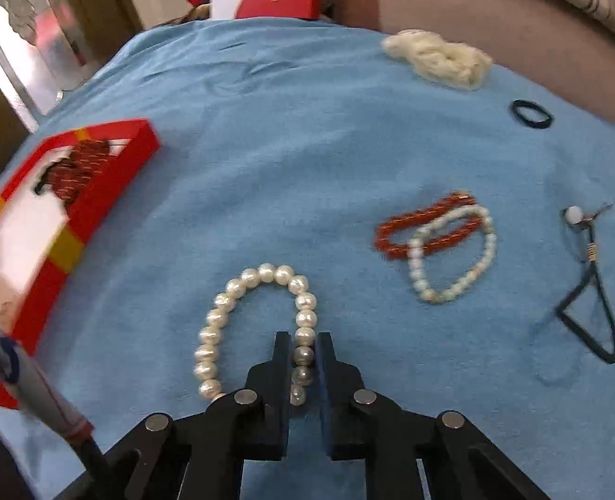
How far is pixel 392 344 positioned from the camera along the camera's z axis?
0.119 meters

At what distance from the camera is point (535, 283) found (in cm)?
12.4

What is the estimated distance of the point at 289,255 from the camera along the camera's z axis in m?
0.148

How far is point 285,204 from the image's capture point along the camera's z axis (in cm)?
16.7

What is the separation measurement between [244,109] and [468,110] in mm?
202

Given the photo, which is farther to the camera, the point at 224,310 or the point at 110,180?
the point at 110,180

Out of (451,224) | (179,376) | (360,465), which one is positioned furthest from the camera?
(451,224)

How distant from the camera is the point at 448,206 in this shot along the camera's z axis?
0.155 m

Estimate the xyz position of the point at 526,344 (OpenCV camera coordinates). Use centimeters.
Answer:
(11.2, 4.5, 10.8)

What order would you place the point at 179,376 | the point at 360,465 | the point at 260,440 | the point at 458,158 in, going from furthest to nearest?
1. the point at 458,158
2. the point at 179,376
3. the point at 360,465
4. the point at 260,440

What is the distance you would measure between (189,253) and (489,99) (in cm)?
30.9

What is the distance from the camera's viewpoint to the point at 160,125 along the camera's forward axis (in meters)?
0.239

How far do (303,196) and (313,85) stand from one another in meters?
0.147

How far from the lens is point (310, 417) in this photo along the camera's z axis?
10.4 centimetres

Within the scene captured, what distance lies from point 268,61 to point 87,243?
27.9 cm

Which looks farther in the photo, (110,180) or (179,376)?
(110,180)

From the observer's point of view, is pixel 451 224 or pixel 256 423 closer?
pixel 256 423

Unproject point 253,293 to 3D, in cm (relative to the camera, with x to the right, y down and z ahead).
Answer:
(-2.7, 2.1, 13.9)

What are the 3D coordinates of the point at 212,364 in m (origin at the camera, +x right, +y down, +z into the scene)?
(-0.043, 0.052, 0.118)

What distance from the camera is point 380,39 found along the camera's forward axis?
32.6 centimetres

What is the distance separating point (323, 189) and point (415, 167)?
0.064 meters

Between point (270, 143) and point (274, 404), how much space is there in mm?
174

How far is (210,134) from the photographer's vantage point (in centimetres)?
21.5
